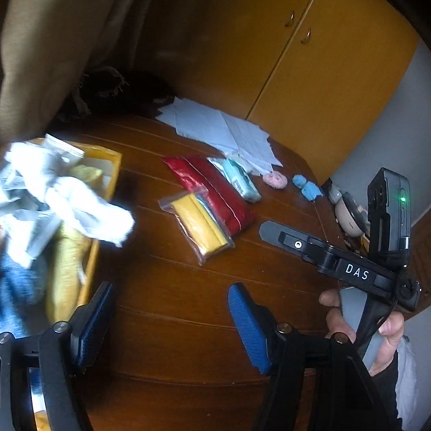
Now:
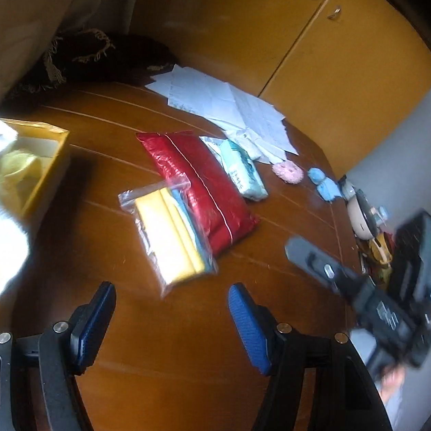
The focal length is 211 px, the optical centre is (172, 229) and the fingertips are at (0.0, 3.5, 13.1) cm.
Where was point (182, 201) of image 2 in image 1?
[205, 202]
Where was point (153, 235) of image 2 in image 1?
[189, 224]
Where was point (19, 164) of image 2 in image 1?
[89, 174]
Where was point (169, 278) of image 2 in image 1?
[204, 251]
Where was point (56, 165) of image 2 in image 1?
[116, 178]
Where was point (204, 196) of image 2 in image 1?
[218, 199]
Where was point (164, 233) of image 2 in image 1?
[197, 222]
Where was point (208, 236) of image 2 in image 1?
[225, 224]
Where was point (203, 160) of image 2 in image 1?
[213, 175]
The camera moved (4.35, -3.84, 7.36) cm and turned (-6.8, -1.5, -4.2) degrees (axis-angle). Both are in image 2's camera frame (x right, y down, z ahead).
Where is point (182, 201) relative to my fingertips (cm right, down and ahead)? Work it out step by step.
Match in image 1: (205, 202)
Lens distortion: small
With the camera's turn undone = (205, 202) rotated by (6.8, 1.5, 4.2) degrees = (214, 179)
Disparity in x = 214 − 182 = 32 px
Pixels from centre = 214 − 172 = 42 px
Depth = (focal length × move right − pixels from centre × move ahead) ÷ disparity = (211 × 4.35 − 42 × 7.36) ÷ 32 = (917.85 − 309.12) ÷ 32 = 608.73 ÷ 32 = 19.0 cm
Right of the camera = (x − centre x) × depth ÷ focal length = (182 − 172) × 19.0 ÷ 211 = 0.9 cm
Down from the camera = (y − centre y) × depth ÷ focal length = (201 − 229) × 19.0 ÷ 211 = -2.5 cm
From the fingertips = (right, down, depth) − fingertips = (0.9, -2.5, 19.0) − (0.0, 3.5, 13.1) = (0.9, -6.0, 5.9) cm
Between the fingers? no
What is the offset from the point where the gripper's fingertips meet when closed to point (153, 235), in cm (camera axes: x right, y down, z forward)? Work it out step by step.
Match in image 1: (189, 224)
Lens distortion: small
With the camera's turn undone = (189, 224) rotated by (6.8, 1.5, 4.2) degrees = (196, 200)
Disparity in x = 196 − 153 = 43 px
Pixels from centre = 196 − 172 = 24 px
Depth = (focal length × move right − pixels from centre × move ahead) ÷ disparity = (211 × 4.35 − 24 × 7.36) ÷ 43 = (917.85 − 176.64) ÷ 43 = 741.21 ÷ 43 = 17.2 cm
Right of the camera = (x − centre x) × depth ÷ focal length = (153 − 172) × 17.2 ÷ 211 = -1.5 cm
Down from the camera = (y − centre y) × depth ÷ focal length = (235 − 229) × 17.2 ÷ 211 = 0.5 cm
From the fingertips = (right, down, depth) − fingertips = (-1.5, 0.5, 17.2) − (0.0, 3.5, 13.1) = (-1.5, -3.0, 4.1) cm
Between the fingers? no
